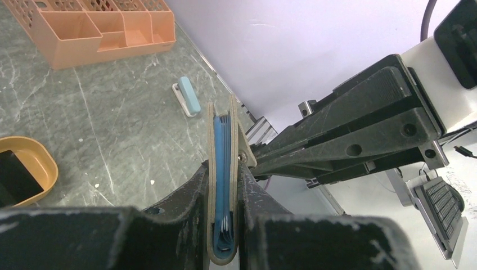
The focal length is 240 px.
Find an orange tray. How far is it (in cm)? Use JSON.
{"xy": [85, 32], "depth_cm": 51.1}
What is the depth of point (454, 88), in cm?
14.4
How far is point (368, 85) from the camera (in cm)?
15.4
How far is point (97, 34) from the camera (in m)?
0.494
